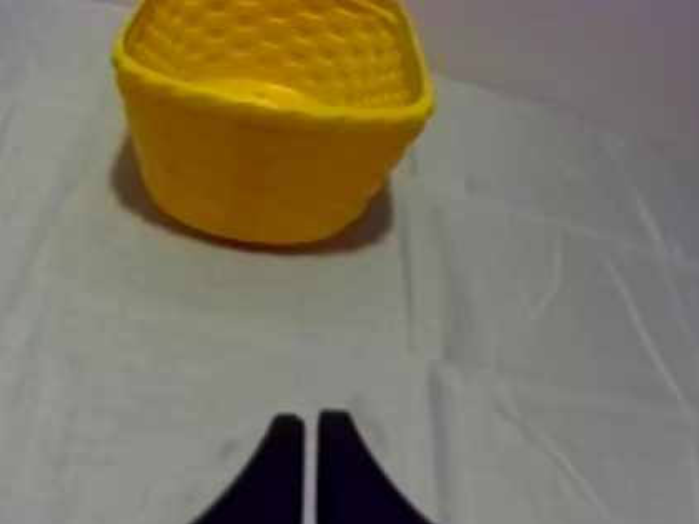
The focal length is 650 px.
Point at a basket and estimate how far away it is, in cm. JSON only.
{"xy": [272, 123], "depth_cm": 29.7}
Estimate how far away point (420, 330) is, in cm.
36.9
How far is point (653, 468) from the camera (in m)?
0.344
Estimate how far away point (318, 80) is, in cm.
48.4
